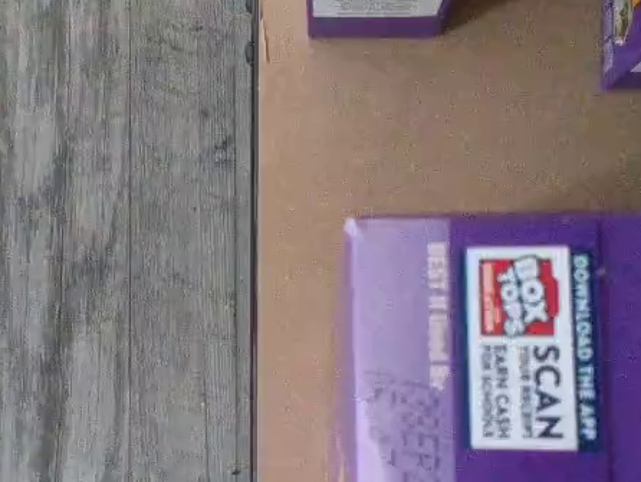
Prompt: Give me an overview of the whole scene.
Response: A purple package with a Box Tops label lies on a plain brown surface that looks like cardboard, and parts of two more purple items show at the top edge. To the left is a grey surface with a wood-grain look, and the picture is somewhat blurry.

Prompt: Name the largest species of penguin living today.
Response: The emperor penguin

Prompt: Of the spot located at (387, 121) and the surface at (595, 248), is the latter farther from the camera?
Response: No.

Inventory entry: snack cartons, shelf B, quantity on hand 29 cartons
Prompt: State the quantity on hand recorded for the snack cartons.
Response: The recorded quantity on hand is 29 cartons.

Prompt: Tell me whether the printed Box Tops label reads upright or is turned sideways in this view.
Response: It is turned sideways, with its text running down the image.

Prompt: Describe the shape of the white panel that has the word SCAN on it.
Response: It is a rectangle, taller than it is wide in this view.

